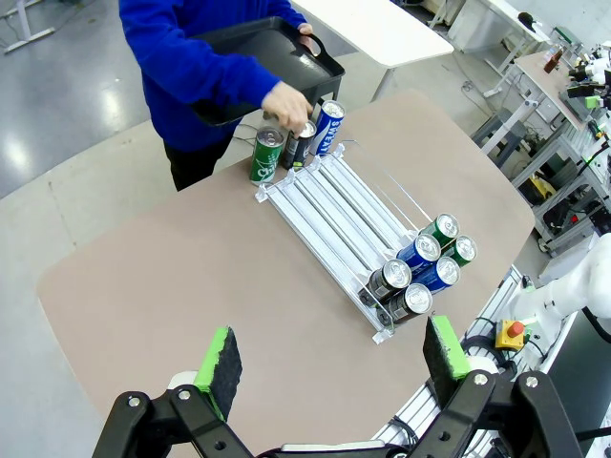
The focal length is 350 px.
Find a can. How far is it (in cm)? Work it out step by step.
Location: (268, 142)
Opposite edges: (253, 153), (278, 159)
Apparent size = √((278 - 253)² + (159 - 153)²) = 26 px
Physical size ≈ 4.8 cm
Depth = focal length · physical size / apparent size = 350 · 4.8 / 26 = 64.6 cm
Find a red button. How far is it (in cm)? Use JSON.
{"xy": [516, 328], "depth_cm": 77.6}
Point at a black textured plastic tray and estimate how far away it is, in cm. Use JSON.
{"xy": [270, 38], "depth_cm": 78.3}
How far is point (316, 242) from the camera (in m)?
0.676
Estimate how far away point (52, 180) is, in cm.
147.0
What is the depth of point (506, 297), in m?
0.932
